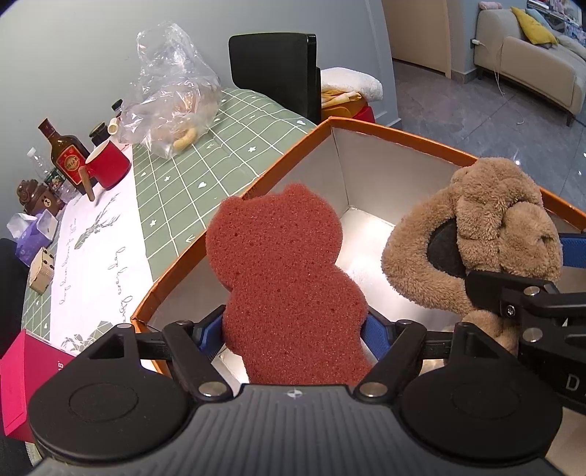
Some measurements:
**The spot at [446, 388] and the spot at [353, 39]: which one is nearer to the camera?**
the spot at [446, 388]

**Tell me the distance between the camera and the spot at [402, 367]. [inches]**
3 inches

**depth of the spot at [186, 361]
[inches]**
3 inches

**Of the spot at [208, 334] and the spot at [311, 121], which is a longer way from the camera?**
the spot at [311, 121]

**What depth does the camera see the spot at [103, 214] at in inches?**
19 inches

